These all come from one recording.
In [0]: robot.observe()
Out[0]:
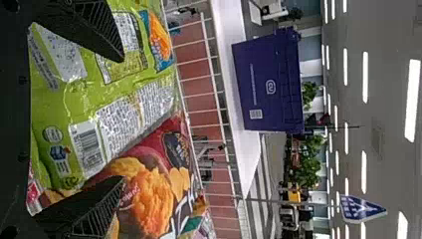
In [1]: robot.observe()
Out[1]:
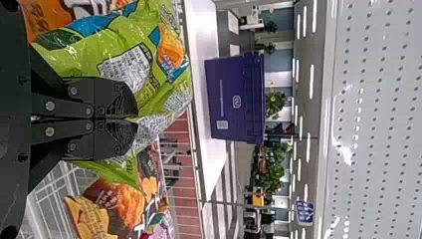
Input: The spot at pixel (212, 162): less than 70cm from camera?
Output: No
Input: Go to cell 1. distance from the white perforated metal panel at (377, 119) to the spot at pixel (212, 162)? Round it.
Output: Roughly 114cm.
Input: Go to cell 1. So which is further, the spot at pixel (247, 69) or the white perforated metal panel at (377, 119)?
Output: My answer is the spot at pixel (247, 69).
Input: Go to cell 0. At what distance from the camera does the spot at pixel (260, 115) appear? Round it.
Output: Roughly 121cm.
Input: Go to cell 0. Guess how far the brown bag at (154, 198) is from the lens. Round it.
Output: Looks like 22cm.
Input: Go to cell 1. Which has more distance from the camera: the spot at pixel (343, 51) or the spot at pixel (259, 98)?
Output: The spot at pixel (259, 98), by depth.
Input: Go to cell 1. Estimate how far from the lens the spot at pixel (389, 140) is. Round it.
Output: Close to 36cm.
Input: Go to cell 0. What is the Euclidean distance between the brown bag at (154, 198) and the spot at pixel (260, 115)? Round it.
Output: ~105cm
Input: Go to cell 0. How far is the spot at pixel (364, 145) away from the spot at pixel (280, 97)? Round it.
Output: Roughly 587cm in a straight line.
